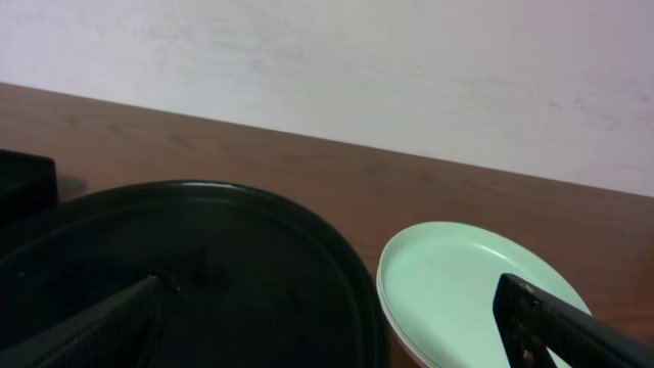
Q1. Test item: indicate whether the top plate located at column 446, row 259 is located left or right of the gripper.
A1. right

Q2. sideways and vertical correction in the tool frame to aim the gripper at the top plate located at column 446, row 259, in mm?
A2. 124 mm to the right, 142 mm down

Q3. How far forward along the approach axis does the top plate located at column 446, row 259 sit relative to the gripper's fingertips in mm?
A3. approximately 207 mm

